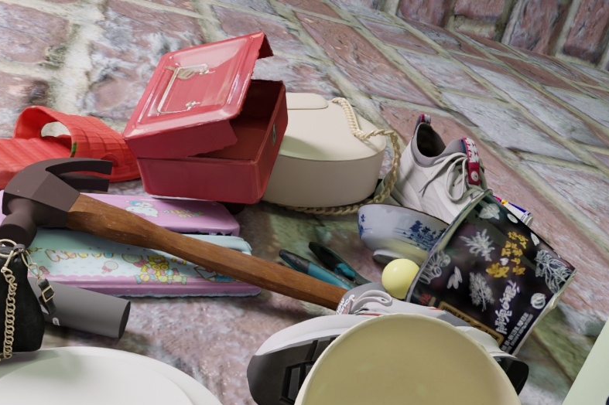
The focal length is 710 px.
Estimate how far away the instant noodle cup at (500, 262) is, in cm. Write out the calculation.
Edge pixels: (490, 191), (405, 299)
Actual size ~ 12.8 cm
Apparent size = sqrt((490 - 405)**2 + (299 - 191)**2) = 137 px
Depth = focal length * actual size / apparent size = 710 * 12.8 / 137 = 66.3 cm
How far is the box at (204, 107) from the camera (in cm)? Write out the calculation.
Edge pixels: (240, 36), (239, 204)
Actual size ~ 17.0 cm
Apparent size = sqrt((240 - 239)**2 + (204 - 36)**2) = 168 px
Depth = focal length * actual size / apparent size = 710 * 17.0 / 168 = 71.8 cm
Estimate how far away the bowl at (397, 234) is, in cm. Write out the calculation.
Edge pixels: (357, 225), (448, 226)
Actual size ~ 9.4 cm
Apparent size = sqrt((448 - 357)**2 + (226 - 225)**2) = 91 px
Depth = focal length * actual size / apparent size = 710 * 9.4 / 91 = 73.3 cm
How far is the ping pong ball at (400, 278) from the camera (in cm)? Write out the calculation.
Edge pixels: (409, 259), (391, 296)
Actual size ~ 4.0 cm
Apparent size = sqrt((409 - 391)**2 + (296 - 259)**2) = 41 px
Depth = focal length * actual size / apparent size = 710 * 4.0 / 41 = 69.3 cm
